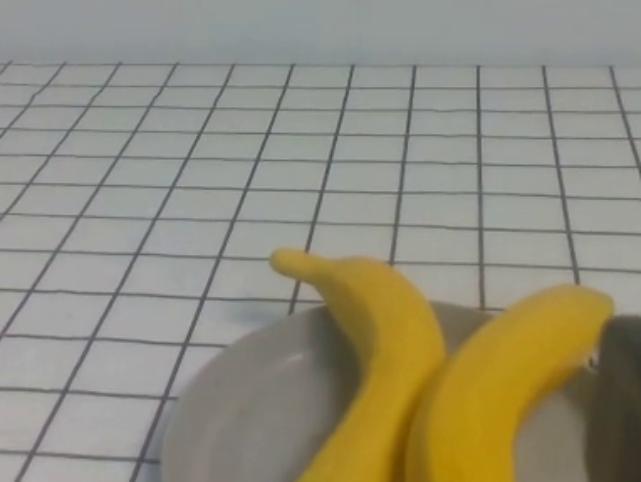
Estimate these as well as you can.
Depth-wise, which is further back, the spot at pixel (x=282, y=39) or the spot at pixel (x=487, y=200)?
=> The spot at pixel (x=282, y=39)
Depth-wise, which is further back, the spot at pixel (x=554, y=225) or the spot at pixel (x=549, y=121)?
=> The spot at pixel (x=549, y=121)
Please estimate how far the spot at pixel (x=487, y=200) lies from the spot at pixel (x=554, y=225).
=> 1.8 in
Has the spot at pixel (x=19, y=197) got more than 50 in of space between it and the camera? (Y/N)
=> N
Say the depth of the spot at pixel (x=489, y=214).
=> 23.7 in
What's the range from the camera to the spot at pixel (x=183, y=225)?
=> 23.8 in
